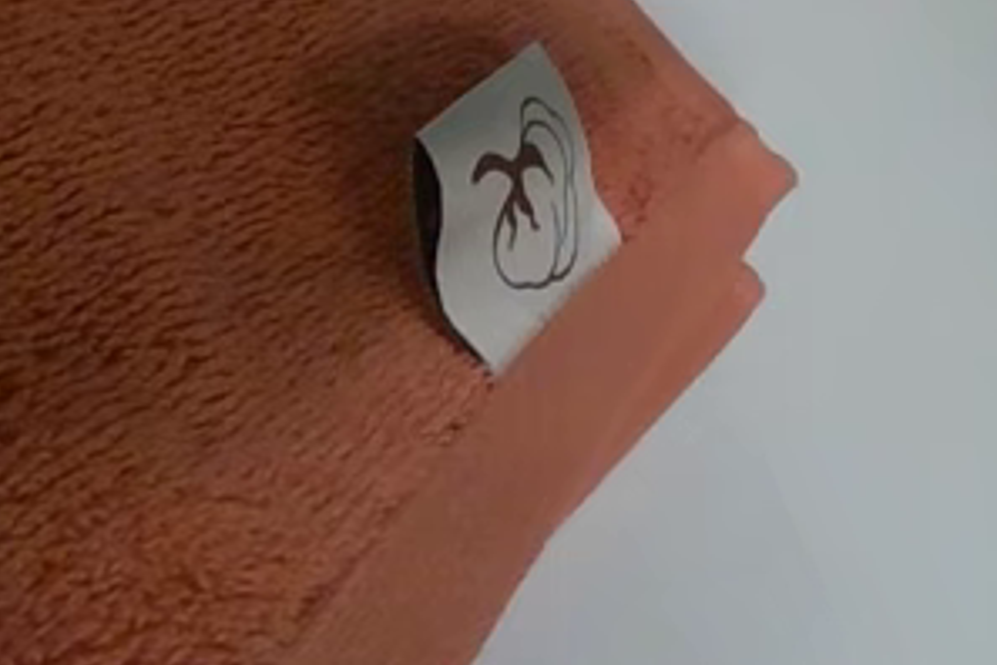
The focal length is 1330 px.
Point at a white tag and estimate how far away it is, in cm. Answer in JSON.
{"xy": [515, 209], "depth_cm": 17.8}
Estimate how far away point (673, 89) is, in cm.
23.6
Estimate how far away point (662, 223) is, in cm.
21.3
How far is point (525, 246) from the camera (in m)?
0.180
